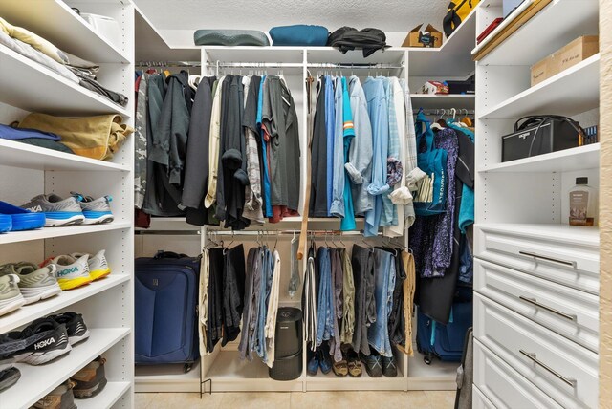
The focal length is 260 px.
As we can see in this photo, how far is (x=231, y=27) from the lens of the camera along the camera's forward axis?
198 cm

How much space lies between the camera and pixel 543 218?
4.09ft

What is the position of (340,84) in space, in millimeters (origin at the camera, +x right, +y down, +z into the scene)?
(208, -716, 1531)

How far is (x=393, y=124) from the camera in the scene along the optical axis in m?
1.49

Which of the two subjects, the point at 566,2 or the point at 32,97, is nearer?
the point at 566,2

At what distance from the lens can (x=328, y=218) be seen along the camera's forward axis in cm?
163

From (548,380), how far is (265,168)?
1426mm

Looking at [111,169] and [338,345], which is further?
[338,345]

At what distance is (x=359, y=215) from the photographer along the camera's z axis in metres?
1.57

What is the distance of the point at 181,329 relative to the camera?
1.64m

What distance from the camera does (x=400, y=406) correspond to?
5.09 feet

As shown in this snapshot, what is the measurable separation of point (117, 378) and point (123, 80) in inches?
57.8

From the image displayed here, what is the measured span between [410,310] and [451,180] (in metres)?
0.83

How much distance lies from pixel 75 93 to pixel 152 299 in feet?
3.97

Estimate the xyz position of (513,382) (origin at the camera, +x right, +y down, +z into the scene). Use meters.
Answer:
(0.81, 0.70, 1.00)

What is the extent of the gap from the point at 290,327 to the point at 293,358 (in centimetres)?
20

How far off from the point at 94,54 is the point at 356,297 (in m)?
1.88

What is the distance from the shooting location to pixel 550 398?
0.85 metres

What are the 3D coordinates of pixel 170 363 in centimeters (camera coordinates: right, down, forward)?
(-93, 109, 176)

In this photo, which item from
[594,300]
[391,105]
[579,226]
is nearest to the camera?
[594,300]

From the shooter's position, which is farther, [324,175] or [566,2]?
[324,175]

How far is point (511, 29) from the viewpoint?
1.00 meters

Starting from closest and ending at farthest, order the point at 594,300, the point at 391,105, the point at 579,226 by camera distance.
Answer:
the point at 594,300 < the point at 579,226 < the point at 391,105
